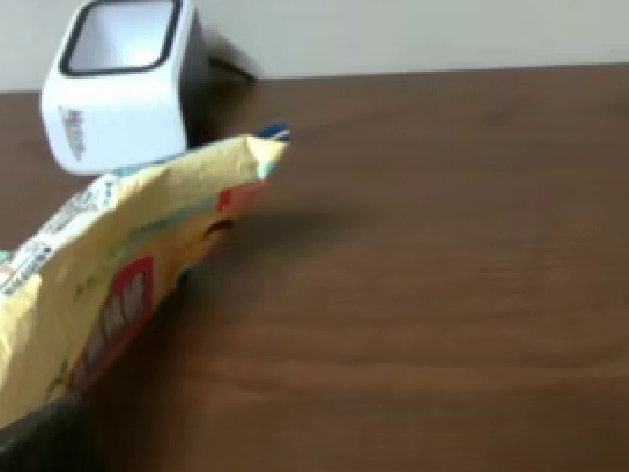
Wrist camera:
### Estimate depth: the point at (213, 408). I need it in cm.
Approx. 34 centimetres

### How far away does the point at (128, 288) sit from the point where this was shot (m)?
Approx. 0.35 metres

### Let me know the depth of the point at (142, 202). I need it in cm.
Approx. 32 centimetres

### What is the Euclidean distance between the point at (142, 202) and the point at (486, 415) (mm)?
Approx. 165 millimetres

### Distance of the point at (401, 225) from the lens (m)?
Approx. 0.43 metres

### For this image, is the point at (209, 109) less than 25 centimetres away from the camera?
No

